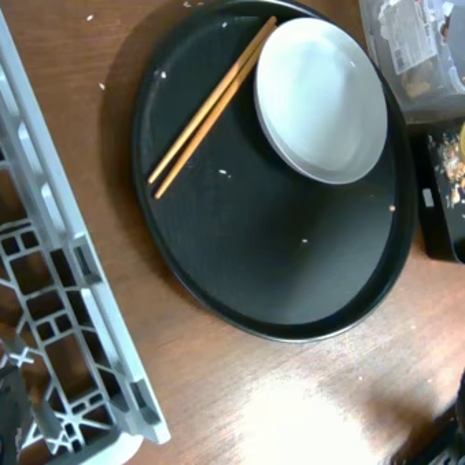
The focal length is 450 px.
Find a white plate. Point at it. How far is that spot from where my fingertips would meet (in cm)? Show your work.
Where the fingertips would meet: at (242, 388), depth ~ 9.5 cm
White plate: at (320, 100), depth ~ 51.2 cm
Forward = object depth - fingertip depth = 51.2 - 9.5 = 41.7 cm
Right of the fingertips ~ 8.5 cm
Down from the fingertips ~ -18.4 cm
Straight-line distance = sqrt(forward**2 + right**2 + down**2) = sqrt(41.7**2 + 8.5**2 + (-18.4)**2) = 46.4 cm
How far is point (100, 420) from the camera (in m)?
0.343
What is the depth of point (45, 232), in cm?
31.4
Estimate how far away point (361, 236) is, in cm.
52.6
